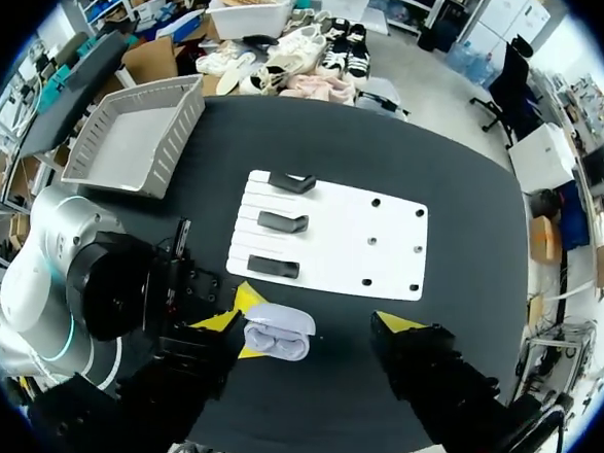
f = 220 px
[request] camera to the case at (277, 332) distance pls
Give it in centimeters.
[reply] 13.8cm
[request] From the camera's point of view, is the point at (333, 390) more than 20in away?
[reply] No
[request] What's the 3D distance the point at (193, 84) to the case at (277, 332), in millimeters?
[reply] 442mm
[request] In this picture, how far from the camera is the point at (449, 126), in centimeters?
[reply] 135.6cm
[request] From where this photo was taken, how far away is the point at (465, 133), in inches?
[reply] 53.3in
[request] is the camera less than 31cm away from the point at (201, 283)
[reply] Yes
